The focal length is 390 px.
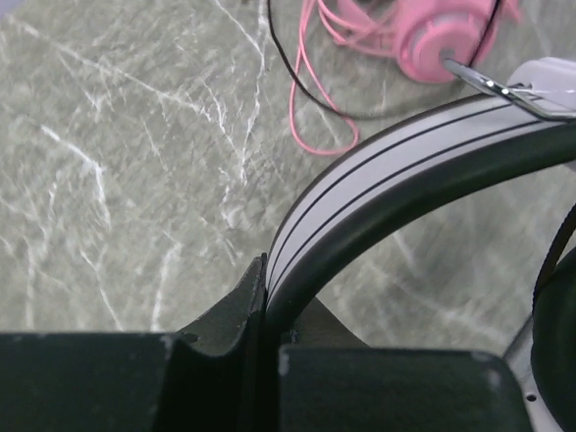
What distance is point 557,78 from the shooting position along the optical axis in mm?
83

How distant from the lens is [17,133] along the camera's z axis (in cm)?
45.4

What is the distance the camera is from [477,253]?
0.380 m

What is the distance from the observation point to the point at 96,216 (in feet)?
1.368

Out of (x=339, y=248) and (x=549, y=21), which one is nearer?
(x=339, y=248)

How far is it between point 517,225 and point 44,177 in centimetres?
51.4

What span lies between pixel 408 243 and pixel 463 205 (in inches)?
2.86

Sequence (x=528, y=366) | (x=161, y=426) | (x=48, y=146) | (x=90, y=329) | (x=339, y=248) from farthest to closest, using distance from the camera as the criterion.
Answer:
(x=48, y=146) > (x=90, y=329) > (x=528, y=366) > (x=339, y=248) > (x=161, y=426)

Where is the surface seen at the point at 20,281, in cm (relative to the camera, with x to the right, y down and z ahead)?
(-27.9, 6.8, 40.1)

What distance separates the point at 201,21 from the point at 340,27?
6.96 inches

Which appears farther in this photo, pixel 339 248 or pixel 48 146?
pixel 48 146

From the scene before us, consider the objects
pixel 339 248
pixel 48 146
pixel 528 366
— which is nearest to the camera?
pixel 339 248

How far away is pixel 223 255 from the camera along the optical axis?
39.5 centimetres

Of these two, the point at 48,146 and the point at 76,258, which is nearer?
the point at 76,258

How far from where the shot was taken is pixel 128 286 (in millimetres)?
392

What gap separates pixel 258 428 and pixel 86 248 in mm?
387

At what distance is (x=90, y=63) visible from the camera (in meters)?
0.477

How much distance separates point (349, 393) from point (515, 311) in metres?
0.403

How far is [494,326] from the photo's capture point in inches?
14.11

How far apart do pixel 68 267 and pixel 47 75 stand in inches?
9.70

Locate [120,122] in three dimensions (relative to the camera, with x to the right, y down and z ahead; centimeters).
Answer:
(-19.4, -10.9, 45.0)

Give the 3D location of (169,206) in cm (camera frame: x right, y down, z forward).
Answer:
(-12.7, -1.0, 41.5)

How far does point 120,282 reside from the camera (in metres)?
0.394
